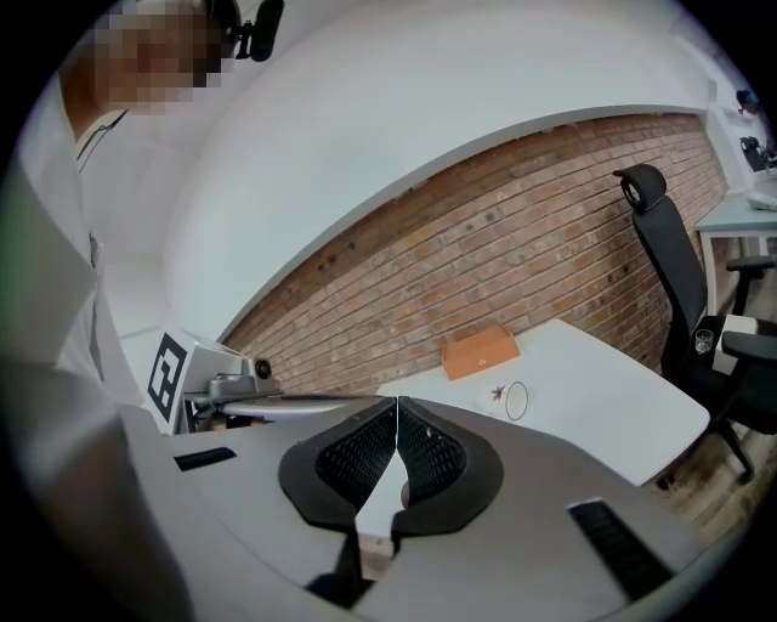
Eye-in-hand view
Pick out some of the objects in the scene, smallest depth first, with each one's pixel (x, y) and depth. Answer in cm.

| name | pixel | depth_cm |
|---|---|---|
| clear glass cup | [516, 403] | 30.7 |
| orange box | [495, 345] | 52.5 |

